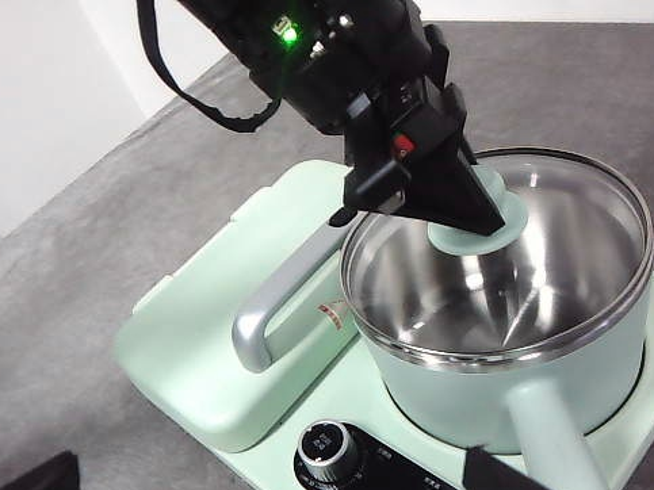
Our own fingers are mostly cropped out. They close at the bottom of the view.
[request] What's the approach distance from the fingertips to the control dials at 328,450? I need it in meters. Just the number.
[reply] 0.209
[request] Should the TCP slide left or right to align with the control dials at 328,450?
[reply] right
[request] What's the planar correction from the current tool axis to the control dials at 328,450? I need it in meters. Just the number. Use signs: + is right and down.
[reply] 0.034, 0.131
